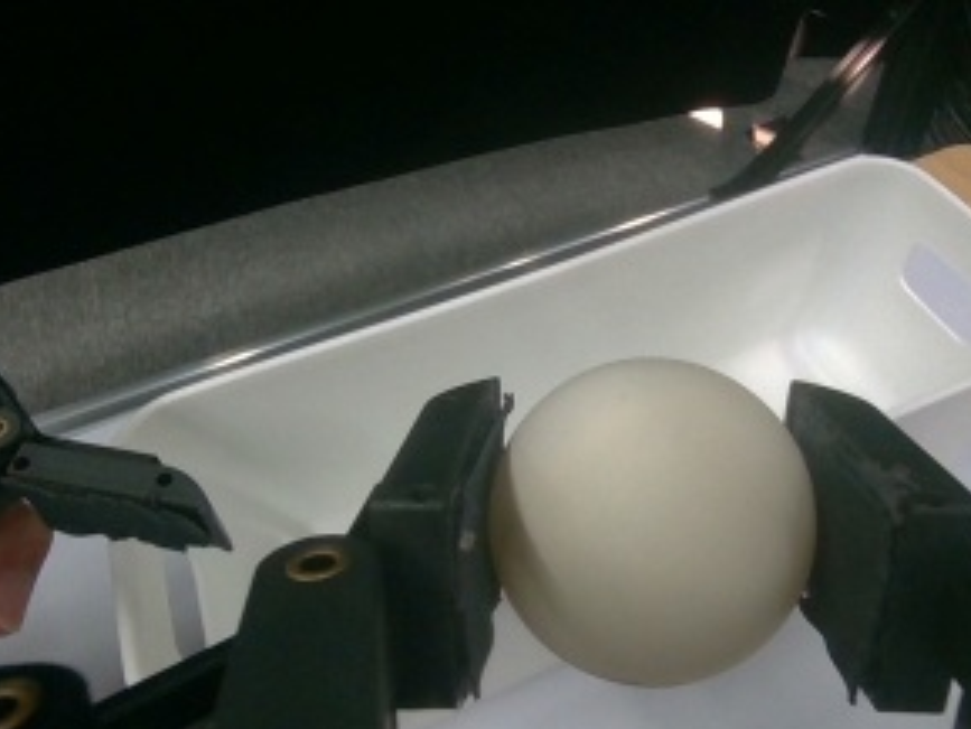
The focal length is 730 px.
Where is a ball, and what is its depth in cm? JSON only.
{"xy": [650, 519], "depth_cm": 7.5}
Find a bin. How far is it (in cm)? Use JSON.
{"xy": [935, 361], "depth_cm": 27.5}
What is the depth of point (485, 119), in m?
1.148
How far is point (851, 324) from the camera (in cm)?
30.9
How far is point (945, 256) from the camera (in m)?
0.260
